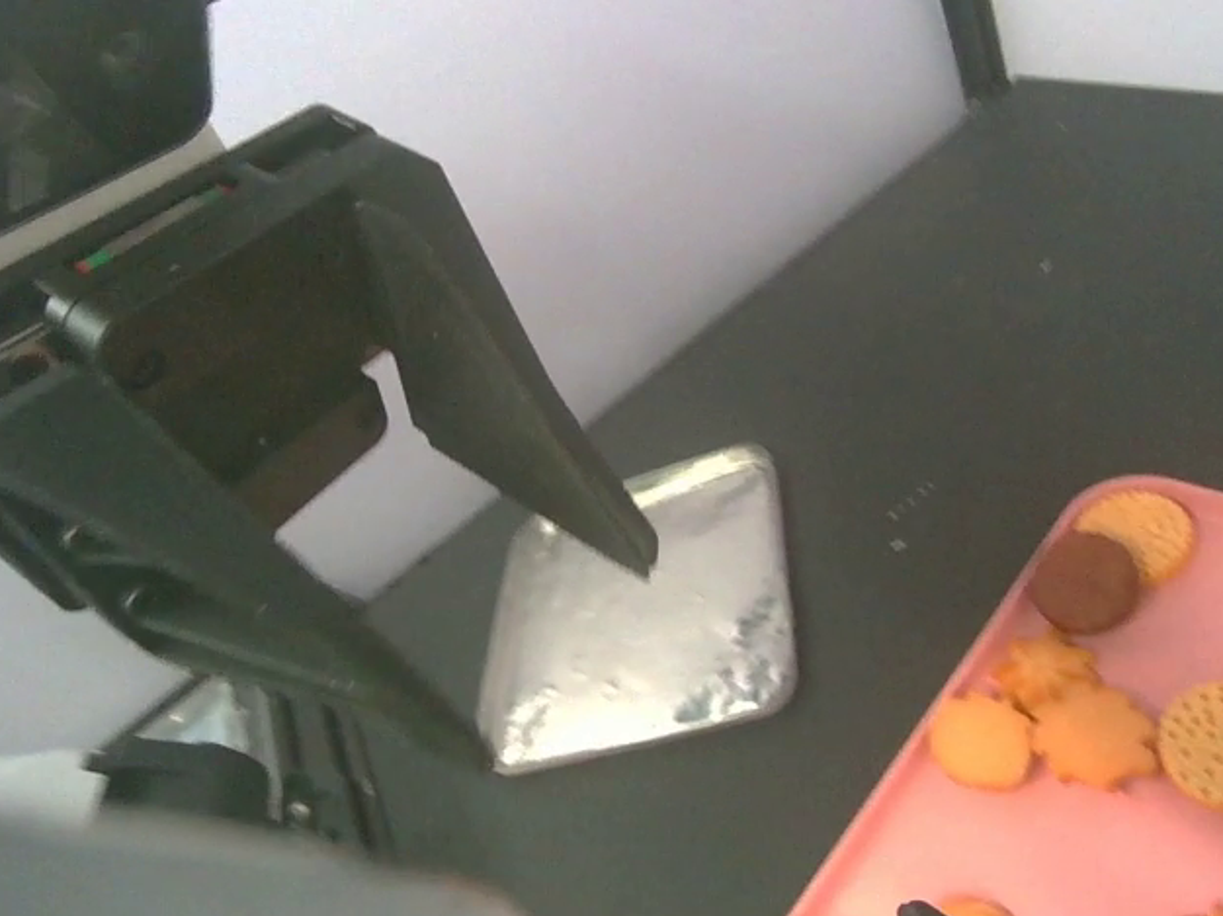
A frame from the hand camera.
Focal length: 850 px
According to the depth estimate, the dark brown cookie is 13.9 in from the camera.
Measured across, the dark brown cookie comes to 1.6 in.
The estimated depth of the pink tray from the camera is 11.8 in.
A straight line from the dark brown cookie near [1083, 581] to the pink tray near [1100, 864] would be 4.3 in long.
